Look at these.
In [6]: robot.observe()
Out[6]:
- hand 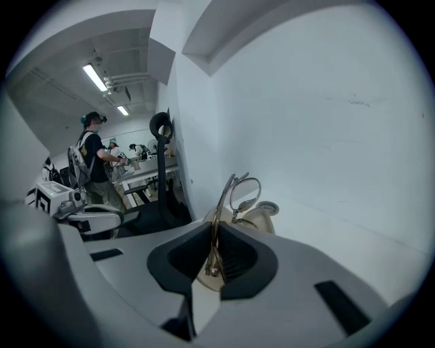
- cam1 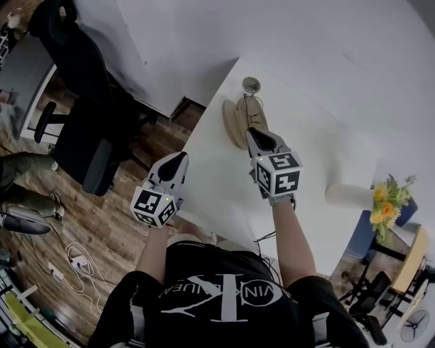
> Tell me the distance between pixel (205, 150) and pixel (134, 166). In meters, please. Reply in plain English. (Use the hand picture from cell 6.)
I get 1.200 metres.
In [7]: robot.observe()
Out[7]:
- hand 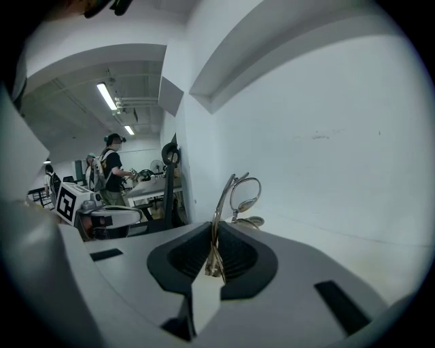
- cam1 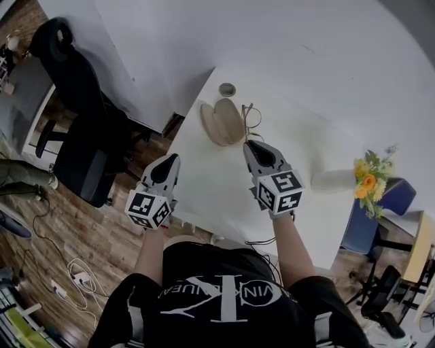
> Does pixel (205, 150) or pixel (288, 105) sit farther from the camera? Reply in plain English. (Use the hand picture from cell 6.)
My answer is pixel (205, 150).
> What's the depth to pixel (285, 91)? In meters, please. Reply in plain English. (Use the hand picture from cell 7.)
The camera is 0.261 metres from pixel (285, 91).
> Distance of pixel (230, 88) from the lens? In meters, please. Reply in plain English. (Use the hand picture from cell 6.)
Approximately 0.383 metres.
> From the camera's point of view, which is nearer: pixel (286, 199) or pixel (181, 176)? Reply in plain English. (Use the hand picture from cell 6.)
Pixel (286, 199) is closest.
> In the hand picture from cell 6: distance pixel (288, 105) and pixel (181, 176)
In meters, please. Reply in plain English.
About 0.810 metres.
